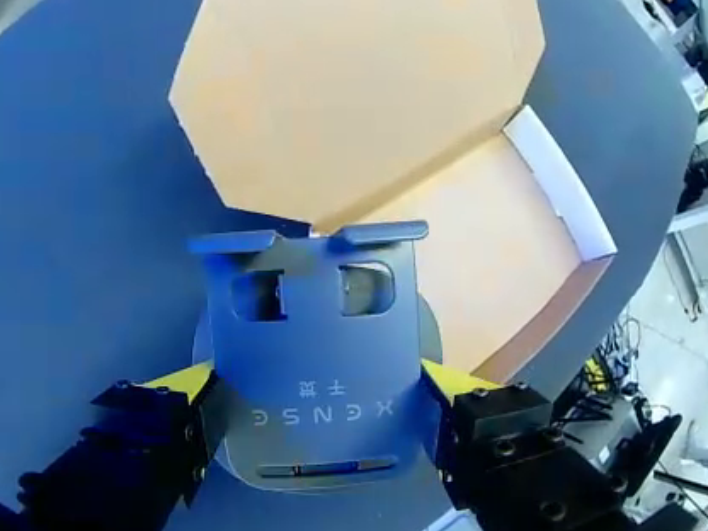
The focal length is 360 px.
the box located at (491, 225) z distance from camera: 25.6 cm
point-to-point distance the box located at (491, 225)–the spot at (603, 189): 15.1 cm
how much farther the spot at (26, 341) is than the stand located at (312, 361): 9.5 cm
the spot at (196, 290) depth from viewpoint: 22.2 cm
